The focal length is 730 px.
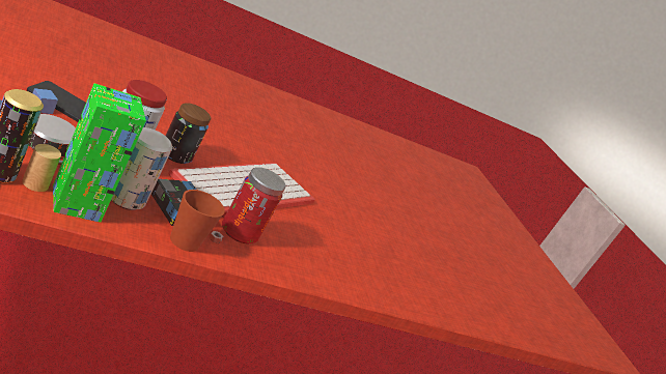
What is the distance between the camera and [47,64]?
1444mm

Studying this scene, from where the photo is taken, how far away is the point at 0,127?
39.82 inches

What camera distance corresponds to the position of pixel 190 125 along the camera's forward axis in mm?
1332

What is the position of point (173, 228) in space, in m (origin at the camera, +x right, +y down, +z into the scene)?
(-0.251, 0.065, 1.141)

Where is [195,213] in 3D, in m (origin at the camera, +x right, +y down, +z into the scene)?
(-0.209, 0.041, 1.103)

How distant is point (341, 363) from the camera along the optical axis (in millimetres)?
2473

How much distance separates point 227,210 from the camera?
1287 mm

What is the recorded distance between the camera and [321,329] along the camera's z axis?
8.451ft

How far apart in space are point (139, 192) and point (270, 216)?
222mm

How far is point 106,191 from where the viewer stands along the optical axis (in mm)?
1067

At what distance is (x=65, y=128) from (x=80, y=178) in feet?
0.651

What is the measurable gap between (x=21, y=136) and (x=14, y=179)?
0.267 ft

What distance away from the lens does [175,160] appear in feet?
4.464

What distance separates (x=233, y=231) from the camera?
1.231m

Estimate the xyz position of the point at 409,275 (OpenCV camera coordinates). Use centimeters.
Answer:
(15.2, 17.6, 145.8)

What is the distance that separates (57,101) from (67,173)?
29.5 centimetres
